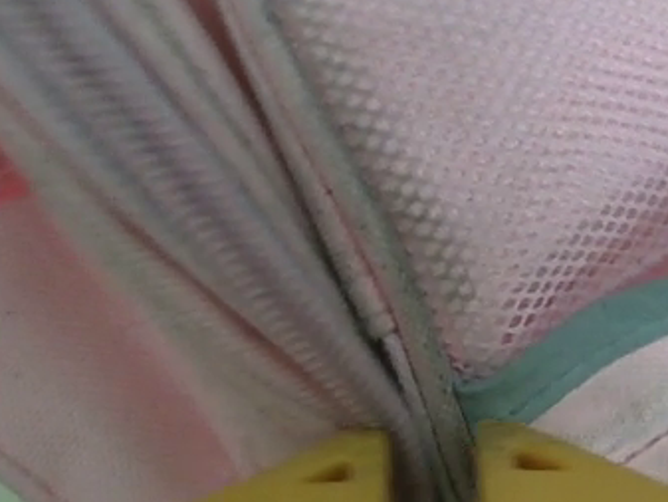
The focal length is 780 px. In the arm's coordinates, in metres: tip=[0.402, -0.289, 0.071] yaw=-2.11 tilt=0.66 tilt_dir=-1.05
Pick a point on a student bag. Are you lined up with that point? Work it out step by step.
Student bag: at (629, 6)
Going straight down, the gripper lands at: (428, 461)
Gap right in the image ≈ 0.020 m
Gap up in the image ≈ 0.055 m
Image right, in the arm's axes = (cos(yaw), sin(yaw)) = (cos(-2.11), sin(-2.11)) = (-0.513, -0.858)
Image up, in the arm's axes = (-sin(yaw), cos(yaw)) = (0.858, -0.513)
Move = gap right · image right + gap up · image up = 0.020 · (-0.513, -0.858) + 0.055 · (0.858, -0.513) = (0.037, -0.045) m
Target = tip + move = (0.402, -0.289) + (0.037, -0.045) = (0.439, -0.334) m
Distance to move = √(0.037² + (-0.045)²) = 0.058 m
Lined up (within 0.02 m)? 0.058 ≥ 0.02, so no
